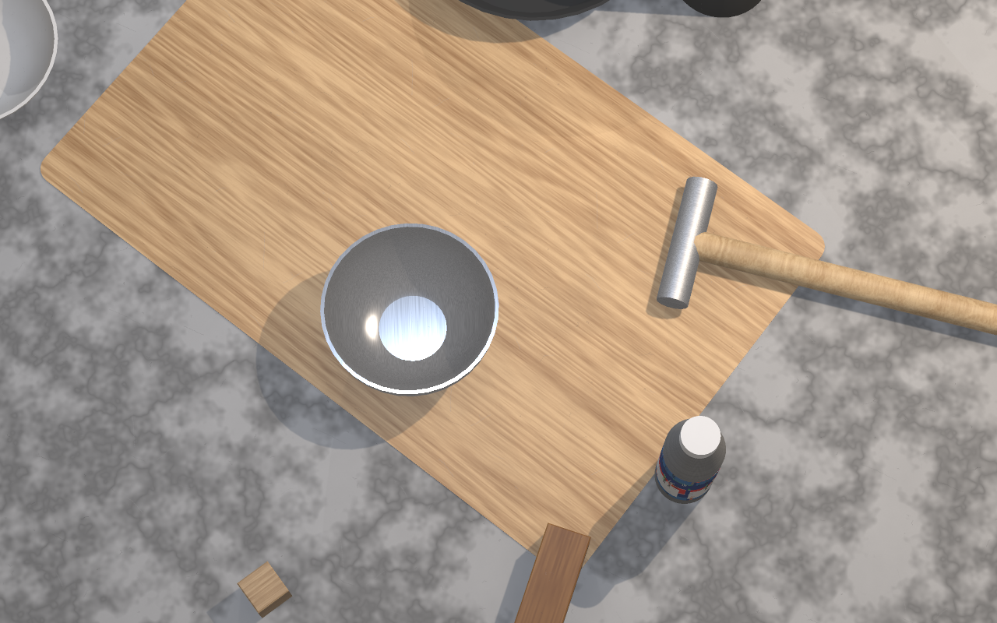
| depth reading for the cube near (264, 589) | 1.55 m |
| the hammer near (797, 270) distance from lens | 1.63 m |
| the bowl near (410, 309) camera range | 1.64 m |
| the bottle near (690, 459) range from camera | 1.48 m |
| the surface at (662, 75) observed depth | 1.71 m |
